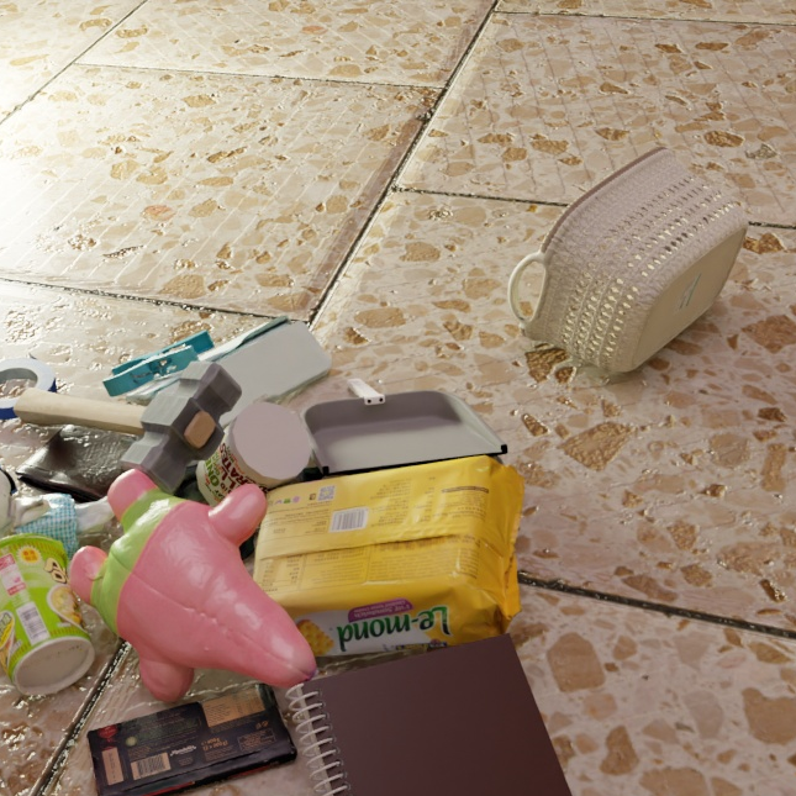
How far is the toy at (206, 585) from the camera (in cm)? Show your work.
Opposite edges: (116, 479), (310, 678)
Real size ~ 21.9 cm
Size in pixels = sqrt((310 - 116)**2 + (678 - 479)**2) = 278 px
Focal length ~ 1130 px
Distance = focal length * real size / size in pixels = 1130 * 21.9 / 278 = 89.0 cm
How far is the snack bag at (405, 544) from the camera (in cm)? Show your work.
Opposite edges: (253, 577), (517, 539)
Real size ~ 21.8 cm
Size in pixels = sqrt((517 - 253)**2 + (577 - 539)**2) = 267 px
Distance = focal length * real size / size in pixels = 1130 * 21.8 / 267 = 92.3 cm
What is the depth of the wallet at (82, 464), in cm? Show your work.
Opposite edges: (16, 473), (133, 438)
Real size ~ 12.3 cm
Size in pixels = sqrt((133 - 16)**2 + (473 - 438)**2) = 122 px
Distance = focal length * real size / size in pixels = 1130 * 12.3 / 122 = 113.9 cm
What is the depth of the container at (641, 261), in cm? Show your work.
Opposite edges: (693, 171), (540, 343)
Real size ~ 24.4 cm
Size in pixels = sqrt((693 - 540)**2 + (343 - 171)**2) = 230 px
Distance = focal length * real size / size in pixels = 1130 * 24.4 / 230 = 119.9 cm
